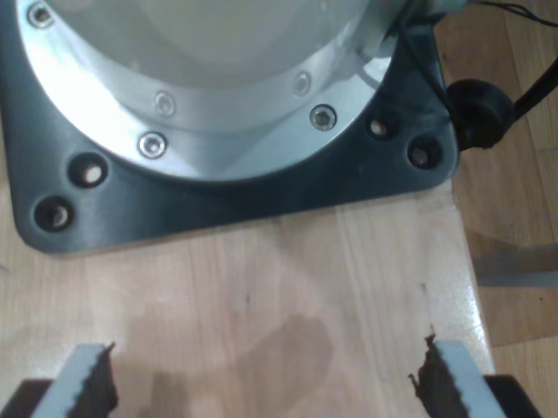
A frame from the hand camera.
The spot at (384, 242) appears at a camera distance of 7 in.
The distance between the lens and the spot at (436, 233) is 7 in.
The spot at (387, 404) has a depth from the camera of 7 in.
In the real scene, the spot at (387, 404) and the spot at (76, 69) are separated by 6 in, point to point.
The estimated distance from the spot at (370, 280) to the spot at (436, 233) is 1 in.
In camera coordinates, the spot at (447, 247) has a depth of 7 in.
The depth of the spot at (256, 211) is 6 in.
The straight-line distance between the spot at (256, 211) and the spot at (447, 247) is 3 in.
